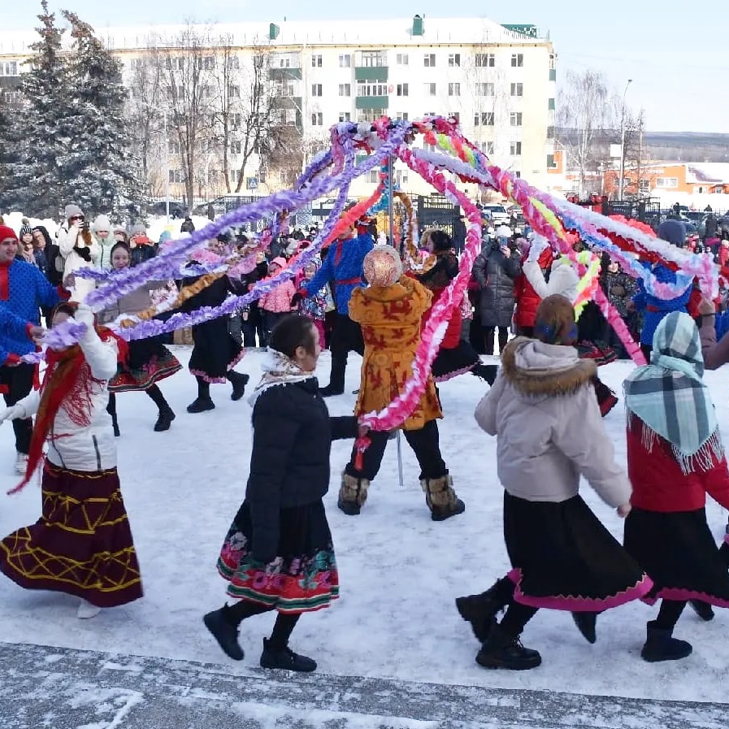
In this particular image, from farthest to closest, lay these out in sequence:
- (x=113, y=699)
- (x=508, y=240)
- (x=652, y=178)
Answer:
(x=652, y=178) → (x=508, y=240) → (x=113, y=699)

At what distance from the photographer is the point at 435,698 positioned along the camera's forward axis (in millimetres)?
3761

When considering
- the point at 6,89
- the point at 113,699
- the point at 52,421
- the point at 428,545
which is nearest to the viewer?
the point at 113,699

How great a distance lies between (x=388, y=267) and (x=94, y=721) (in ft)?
10.2

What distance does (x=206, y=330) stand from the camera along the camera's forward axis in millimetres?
8751

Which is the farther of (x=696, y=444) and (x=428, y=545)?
(x=428, y=545)

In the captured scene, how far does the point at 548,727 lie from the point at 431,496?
246 cm

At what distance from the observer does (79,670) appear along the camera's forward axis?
4.05 m

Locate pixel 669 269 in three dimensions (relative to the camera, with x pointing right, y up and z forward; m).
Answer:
(2.42, 0.76, 7.05)

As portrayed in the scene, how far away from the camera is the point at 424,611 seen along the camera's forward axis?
4601 mm

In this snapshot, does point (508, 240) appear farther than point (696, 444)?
Yes

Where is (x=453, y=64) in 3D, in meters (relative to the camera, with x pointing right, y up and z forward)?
(6.24, 20.94, 61.99)

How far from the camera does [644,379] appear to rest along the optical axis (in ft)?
12.9

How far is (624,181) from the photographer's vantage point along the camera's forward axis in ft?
188

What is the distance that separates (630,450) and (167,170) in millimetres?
46845

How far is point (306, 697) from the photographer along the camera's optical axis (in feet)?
12.4

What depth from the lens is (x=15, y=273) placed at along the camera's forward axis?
670 centimetres

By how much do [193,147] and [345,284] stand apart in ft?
126

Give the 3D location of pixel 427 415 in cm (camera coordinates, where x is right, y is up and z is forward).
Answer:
(41, -33, 583)

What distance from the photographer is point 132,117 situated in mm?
48422

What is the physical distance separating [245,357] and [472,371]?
4507 millimetres

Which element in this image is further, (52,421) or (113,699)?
(52,421)

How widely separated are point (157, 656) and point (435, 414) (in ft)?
8.02
